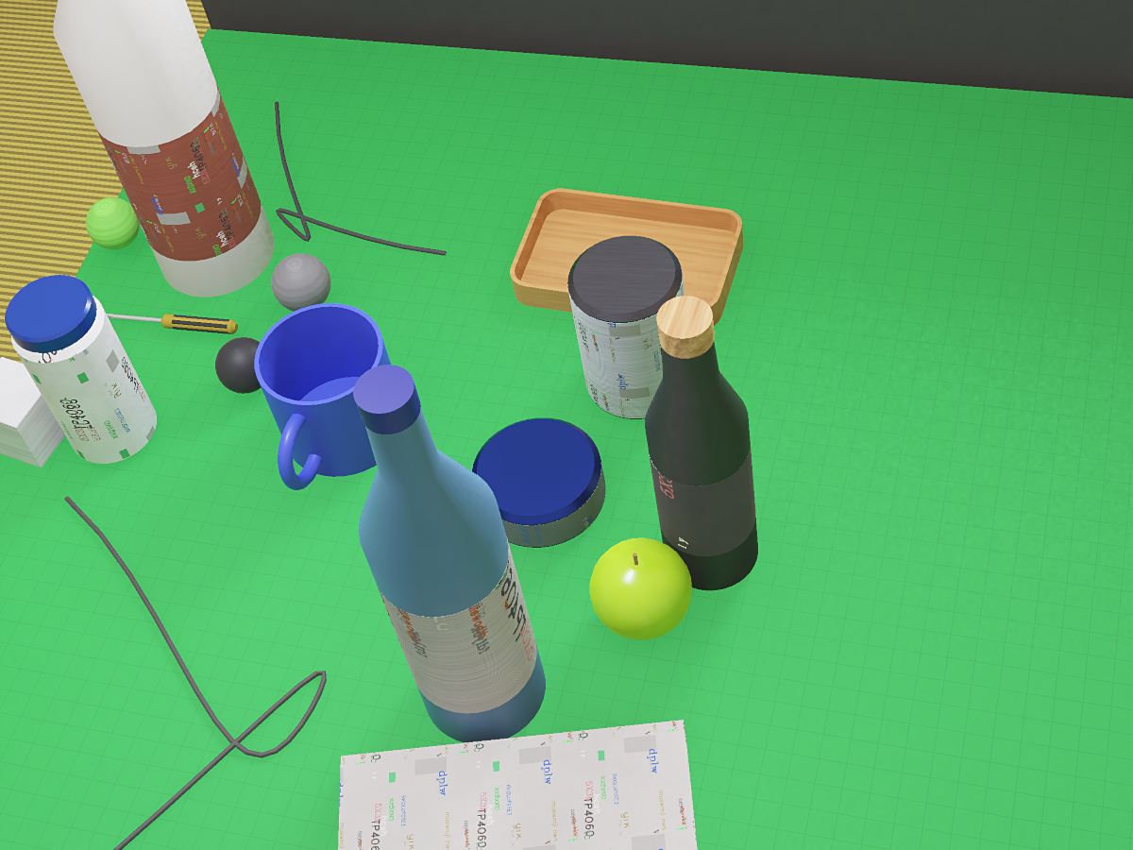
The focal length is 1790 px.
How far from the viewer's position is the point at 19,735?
1124 mm

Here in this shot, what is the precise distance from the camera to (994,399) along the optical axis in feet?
3.88

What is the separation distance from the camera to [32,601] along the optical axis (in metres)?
1.19

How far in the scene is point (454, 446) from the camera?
1218 millimetres

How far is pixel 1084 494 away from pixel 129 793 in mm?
622

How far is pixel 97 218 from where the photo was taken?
1344mm

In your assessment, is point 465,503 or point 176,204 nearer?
point 465,503

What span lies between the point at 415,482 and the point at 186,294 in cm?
49.9

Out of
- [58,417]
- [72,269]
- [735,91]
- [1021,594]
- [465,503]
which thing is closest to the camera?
[465,503]

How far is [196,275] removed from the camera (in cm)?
131.2

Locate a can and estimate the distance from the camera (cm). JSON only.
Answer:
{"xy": [543, 480], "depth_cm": 114.8}

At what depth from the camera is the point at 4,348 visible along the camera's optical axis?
85.13 inches

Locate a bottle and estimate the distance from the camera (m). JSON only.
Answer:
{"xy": [701, 452], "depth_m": 1.010}

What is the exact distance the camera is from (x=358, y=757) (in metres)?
1.06

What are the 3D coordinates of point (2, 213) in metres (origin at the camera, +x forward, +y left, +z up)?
(2.305, 0.728, 0.272)

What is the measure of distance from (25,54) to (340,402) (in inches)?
61.27

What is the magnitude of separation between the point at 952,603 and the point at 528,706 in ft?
0.88

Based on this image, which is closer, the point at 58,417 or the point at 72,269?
the point at 58,417

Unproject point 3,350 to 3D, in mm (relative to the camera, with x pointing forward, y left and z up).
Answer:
(2160, 681, 90)
